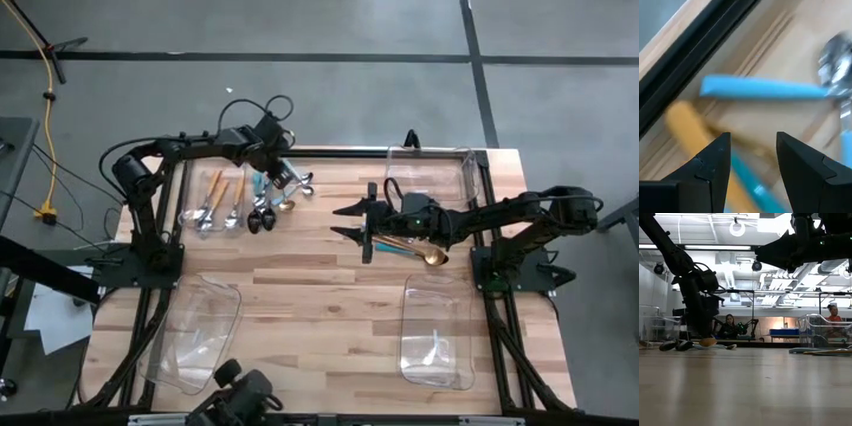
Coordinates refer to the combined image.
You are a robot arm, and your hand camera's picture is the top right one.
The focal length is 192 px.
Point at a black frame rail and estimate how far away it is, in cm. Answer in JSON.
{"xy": [665, 89], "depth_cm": 12.5}
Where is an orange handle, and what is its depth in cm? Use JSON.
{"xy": [688, 123], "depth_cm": 12.7}
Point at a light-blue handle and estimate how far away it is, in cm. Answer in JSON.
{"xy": [751, 181], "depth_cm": 12.9}
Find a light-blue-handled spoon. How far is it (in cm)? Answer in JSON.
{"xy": [766, 89], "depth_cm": 13.2}
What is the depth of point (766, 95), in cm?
13.3
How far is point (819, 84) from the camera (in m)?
0.141
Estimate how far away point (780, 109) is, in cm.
14.0
